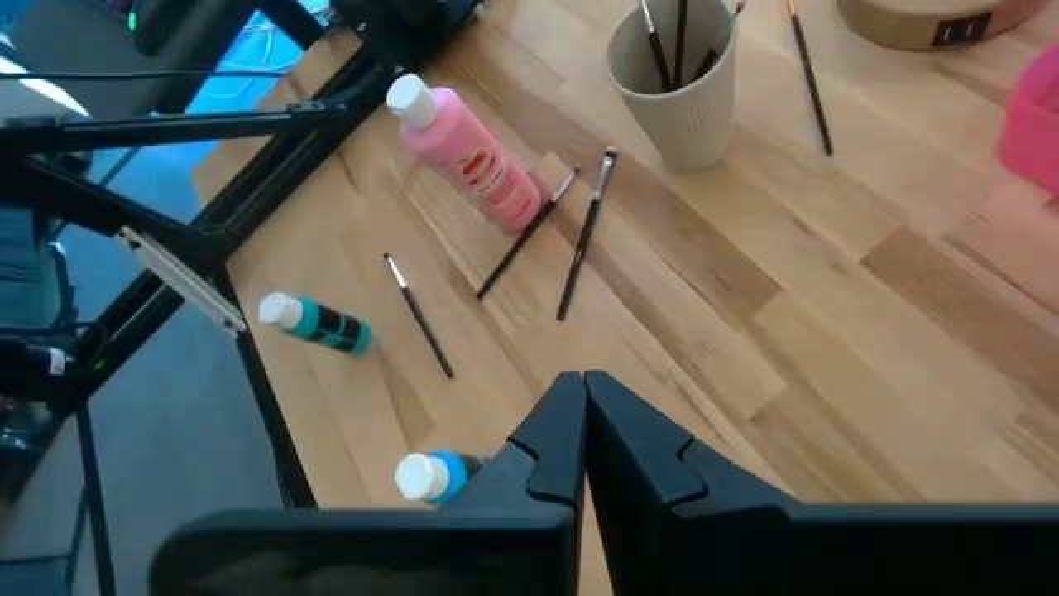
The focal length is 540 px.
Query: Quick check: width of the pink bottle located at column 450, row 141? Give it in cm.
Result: 4 centimeters.
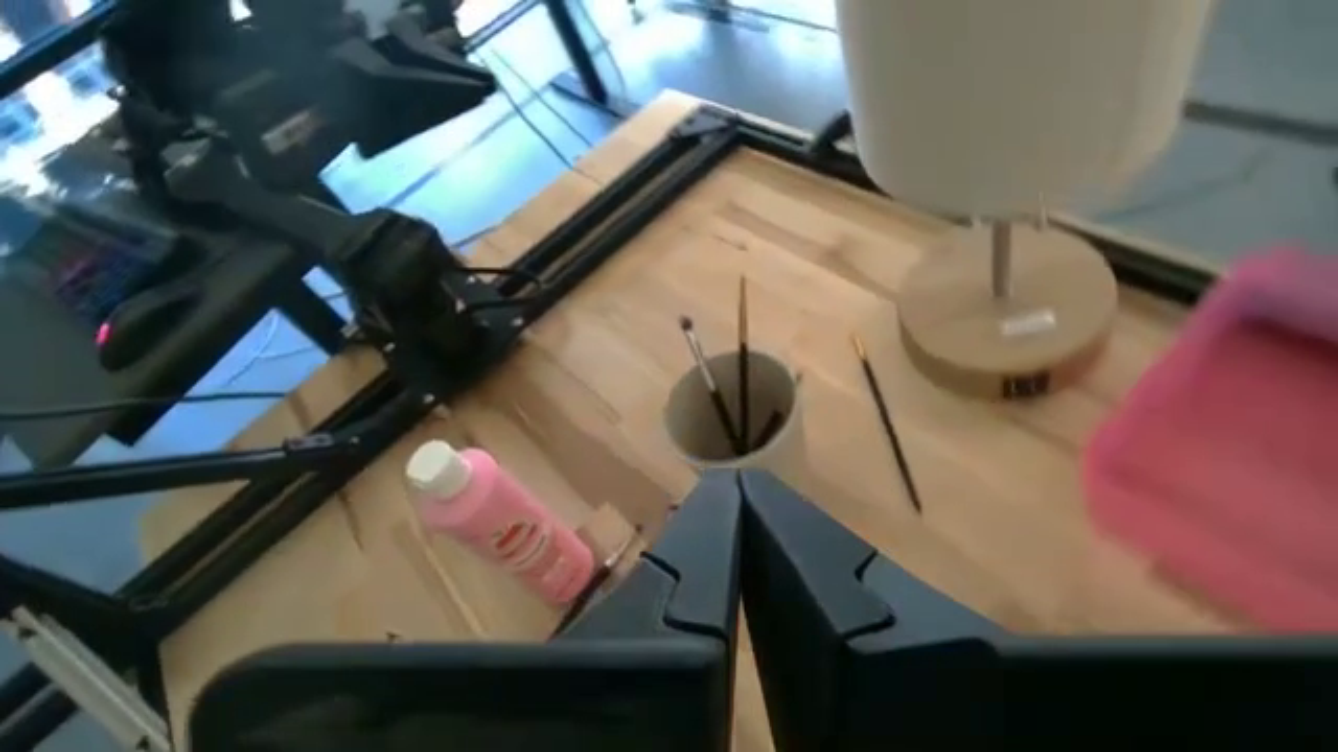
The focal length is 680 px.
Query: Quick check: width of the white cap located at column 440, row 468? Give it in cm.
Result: 3 centimeters.
